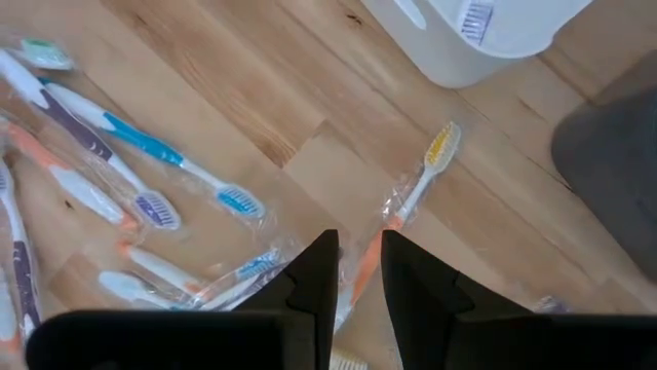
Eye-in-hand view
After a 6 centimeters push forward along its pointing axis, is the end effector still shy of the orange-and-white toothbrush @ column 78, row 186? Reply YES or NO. YES.
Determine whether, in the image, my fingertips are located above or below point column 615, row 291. Above.
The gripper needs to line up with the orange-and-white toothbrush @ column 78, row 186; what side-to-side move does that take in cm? 18.2 centimeters to the left.
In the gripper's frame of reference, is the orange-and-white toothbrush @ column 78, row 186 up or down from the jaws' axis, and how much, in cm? 2.3 centimeters down.
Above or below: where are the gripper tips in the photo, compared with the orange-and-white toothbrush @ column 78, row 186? Below.
